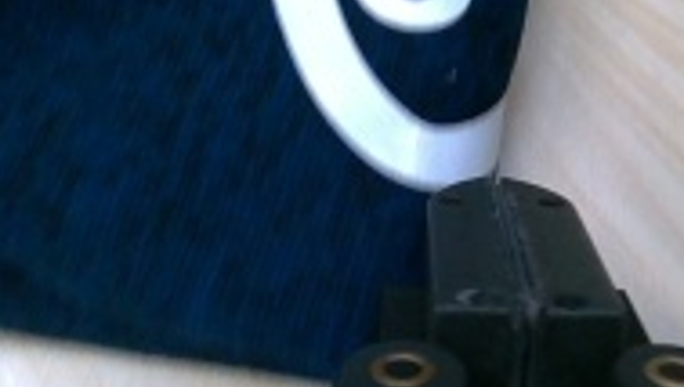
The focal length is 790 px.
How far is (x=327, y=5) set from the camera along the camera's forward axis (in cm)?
15.0

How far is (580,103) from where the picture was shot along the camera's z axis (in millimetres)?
156

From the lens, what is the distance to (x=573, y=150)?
0.15 metres

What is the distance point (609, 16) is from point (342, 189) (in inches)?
2.96

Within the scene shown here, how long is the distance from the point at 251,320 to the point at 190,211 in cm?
2.3

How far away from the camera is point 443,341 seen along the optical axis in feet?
0.25

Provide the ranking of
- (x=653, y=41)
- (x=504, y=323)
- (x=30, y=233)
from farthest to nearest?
(x=653, y=41) → (x=30, y=233) → (x=504, y=323)

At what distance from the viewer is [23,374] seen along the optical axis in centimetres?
14.6

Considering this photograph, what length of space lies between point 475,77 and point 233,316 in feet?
0.20

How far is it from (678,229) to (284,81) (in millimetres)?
78

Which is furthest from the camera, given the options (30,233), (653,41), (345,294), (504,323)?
(653,41)

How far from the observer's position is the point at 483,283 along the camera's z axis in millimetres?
81

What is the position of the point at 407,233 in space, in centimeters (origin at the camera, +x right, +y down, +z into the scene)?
(1.0, 0.6, 11.8)

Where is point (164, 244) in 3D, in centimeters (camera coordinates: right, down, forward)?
(-3.0, 0.9, 13.7)

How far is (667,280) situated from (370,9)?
74 mm

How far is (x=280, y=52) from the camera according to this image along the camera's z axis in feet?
0.48

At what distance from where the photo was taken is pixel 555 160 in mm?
151

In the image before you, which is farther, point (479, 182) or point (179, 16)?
point (179, 16)

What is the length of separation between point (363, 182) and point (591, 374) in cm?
6.3

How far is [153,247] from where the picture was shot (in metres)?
0.14

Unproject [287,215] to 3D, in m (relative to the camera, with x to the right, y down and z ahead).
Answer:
(-0.009, 0.004, 0.137)

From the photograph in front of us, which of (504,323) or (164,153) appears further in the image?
(164,153)

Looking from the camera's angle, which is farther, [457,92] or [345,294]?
[457,92]
